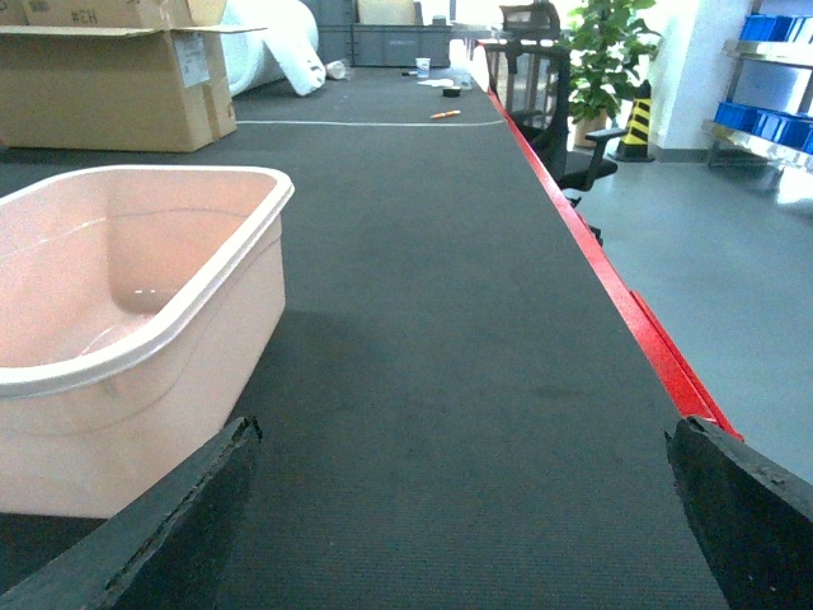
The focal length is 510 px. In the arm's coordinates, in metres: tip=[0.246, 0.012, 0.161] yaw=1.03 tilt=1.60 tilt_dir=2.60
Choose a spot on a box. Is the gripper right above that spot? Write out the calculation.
Box: pixel (141, 331)
Spot straight below the gripper: below the image
Gap right in the image ≈ -0.143 m
Gap up in the image ≈ 0.138 m
Image right, in the arm's axes = (cos(yaw), sin(yaw)) = (cos(1.03), sin(1.03)) = (0.515, 0.857)
Image up, in the arm's axes = (-sin(yaw), cos(yaw)) = (-0.857, 0.515)
Move = gap right * image right + gap up * image up = -0.143 * (0.515, 0.857) + 0.138 * (-0.857, 0.515) = (-0.192, -0.051) m
Goal = tip + move = (0.246, 0.012) + (-0.192, -0.051) = (0.054, -0.039) m
Distance to move = sqrt((-0.192)^2 + (-0.051)^2) = 0.199 m
Lined up (within 0.02 m)? 0.199 >= 0.02, so no
